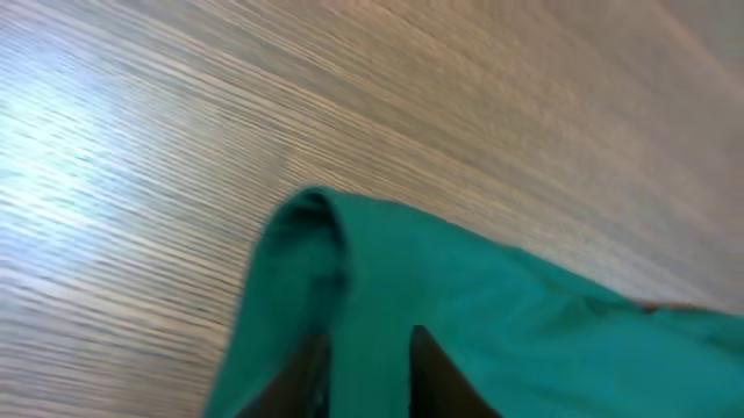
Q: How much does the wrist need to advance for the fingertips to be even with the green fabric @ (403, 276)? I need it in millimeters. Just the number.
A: 87
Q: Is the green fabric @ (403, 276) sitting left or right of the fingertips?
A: right
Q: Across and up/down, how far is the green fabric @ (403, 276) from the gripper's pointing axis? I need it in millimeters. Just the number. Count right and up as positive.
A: [17, -43]
